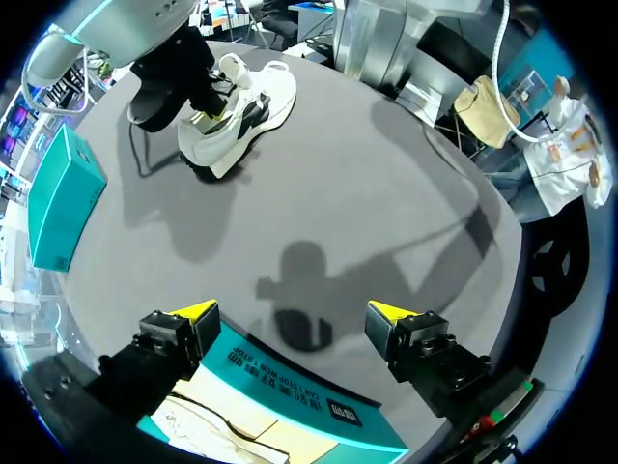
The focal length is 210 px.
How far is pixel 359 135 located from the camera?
14.72 inches

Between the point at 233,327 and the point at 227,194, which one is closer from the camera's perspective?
the point at 233,327

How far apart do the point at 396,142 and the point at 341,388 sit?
1.604 feet

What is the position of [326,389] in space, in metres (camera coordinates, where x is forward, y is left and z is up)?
(0.259, -0.040, -0.257)

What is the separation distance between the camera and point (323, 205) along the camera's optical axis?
0.337 metres

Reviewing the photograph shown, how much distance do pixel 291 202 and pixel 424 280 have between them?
0.277 meters

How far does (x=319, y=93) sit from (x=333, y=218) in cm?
30.9

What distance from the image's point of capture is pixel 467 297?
31.3 centimetres

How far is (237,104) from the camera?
0.263 meters

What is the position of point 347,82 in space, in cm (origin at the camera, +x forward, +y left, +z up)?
(41.4, -11.4, 38.1)

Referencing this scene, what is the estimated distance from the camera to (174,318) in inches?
2.67

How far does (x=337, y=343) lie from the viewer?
0.944ft

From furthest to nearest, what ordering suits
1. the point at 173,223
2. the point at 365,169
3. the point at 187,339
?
the point at 365,169 → the point at 173,223 → the point at 187,339

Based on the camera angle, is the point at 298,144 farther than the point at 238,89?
Yes

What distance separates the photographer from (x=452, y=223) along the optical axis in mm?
345

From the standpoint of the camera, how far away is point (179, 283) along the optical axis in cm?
29.3

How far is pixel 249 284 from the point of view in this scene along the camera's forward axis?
30.2 centimetres

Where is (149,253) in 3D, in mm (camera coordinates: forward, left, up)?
(299, 284, -41)

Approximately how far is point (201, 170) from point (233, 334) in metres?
0.272

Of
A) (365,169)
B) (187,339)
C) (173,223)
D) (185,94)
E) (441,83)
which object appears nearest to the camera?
(187,339)

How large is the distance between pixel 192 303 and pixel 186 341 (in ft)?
0.889

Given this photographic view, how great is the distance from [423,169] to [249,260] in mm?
388

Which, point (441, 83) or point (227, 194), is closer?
point (227, 194)
